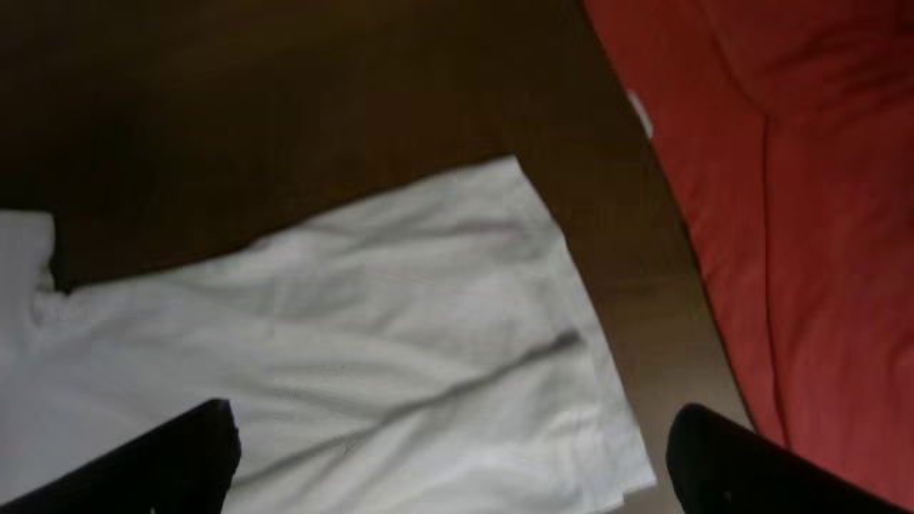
From the end effector fingertips to the white fabric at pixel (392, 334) it is two hundred seventy-nine millimetres.
